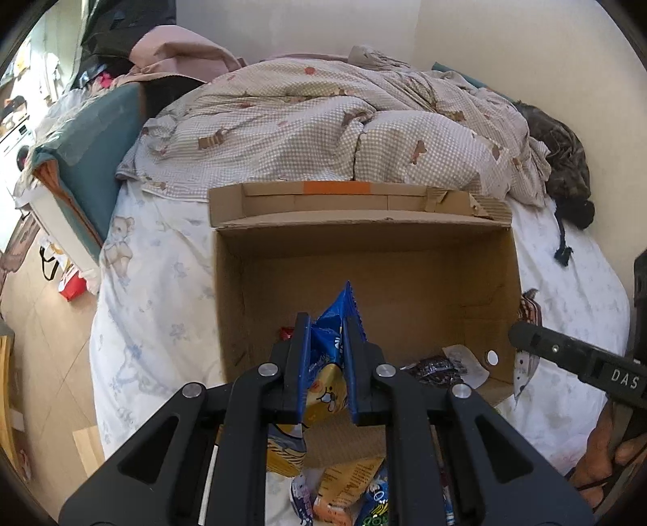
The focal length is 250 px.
Estimate how far from the lens point x=165, y=222 is. In inches, please. 14.3 inches.
distance from camera to point x=335, y=454 in inches? 6.0 inches.
Can you estimate how far point x=466, y=118 is from point x=288, y=429 in inches? 25.9 inches.
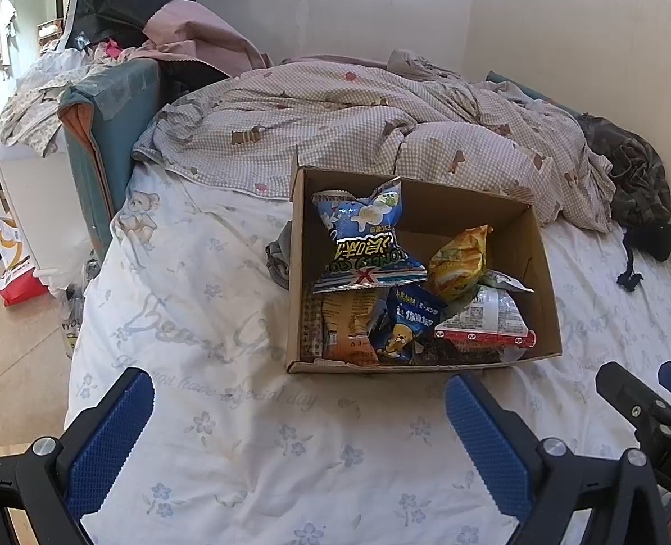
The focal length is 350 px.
Estimate how far from the lens point x=450, y=72 is. In inches, please. 49.8 inches.
distance from camera to point x=161, y=219 in inches? 19.2 inches.
Can you estimate how far point x=450, y=72 is from point x=399, y=19 in inches? 18.1 inches.
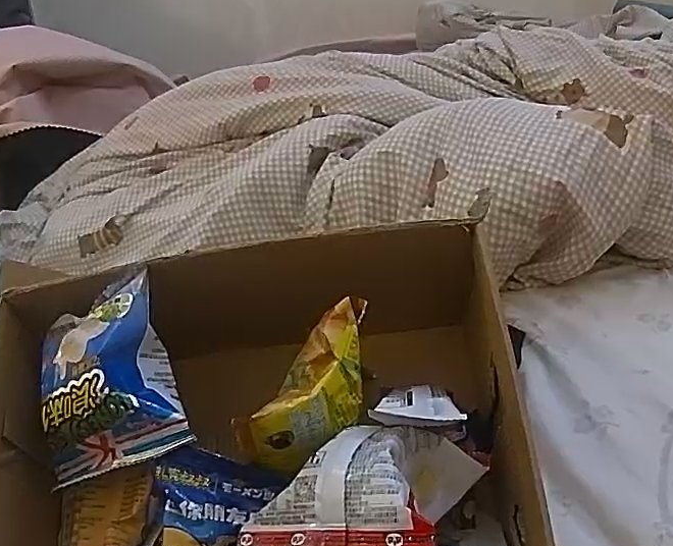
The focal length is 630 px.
Estimate how far from the lens point x=297, y=279 is. In inches, please. 14.1 inches.
distance from camera to point x=93, y=248 in inches? 28.8 inches.
Can you estimate how far point x=93, y=248 is from point x=297, y=279 in inches? 18.3 inches.
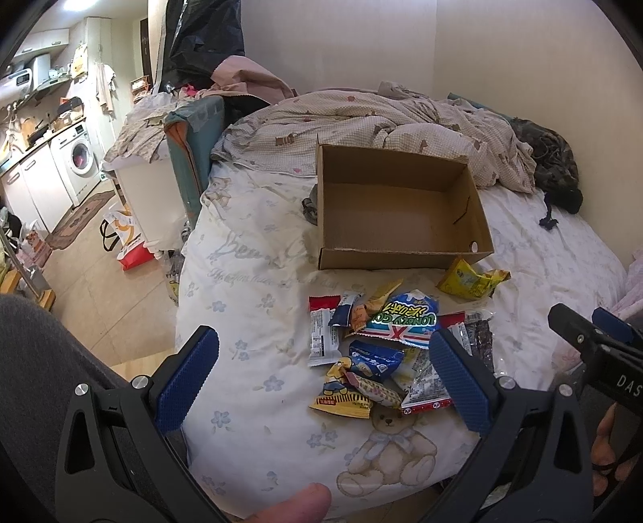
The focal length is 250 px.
Estimate how far from the lens point x=266, y=405 is. In inches, please. 9.3 inches.
distance from camera to point x=244, y=386 in inches? 9.9 inches.
Can you estimate how far point x=244, y=386 is from point x=266, y=405 in inches? 1.4 inches.
